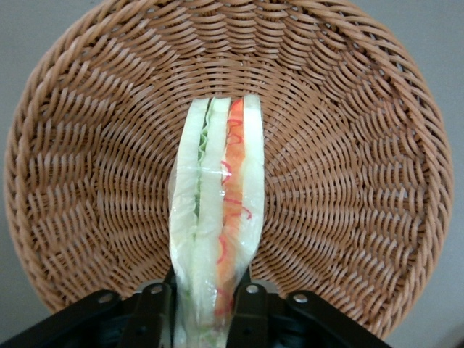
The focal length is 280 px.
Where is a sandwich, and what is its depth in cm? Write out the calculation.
Position in the image: (217, 217)
Edge pixels: (169, 221), (263, 221)
Size in the image = 263 - 169 = 94 px
Actual size ~ 4.7 cm
Depth = focal length * actual size / size in the image = 280 * 4.7 / 94 = 14.0 cm
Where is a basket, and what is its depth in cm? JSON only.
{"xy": [348, 144], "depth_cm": 21.5}
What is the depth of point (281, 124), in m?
0.213
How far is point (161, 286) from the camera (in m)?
0.118
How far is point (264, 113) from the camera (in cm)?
21.2
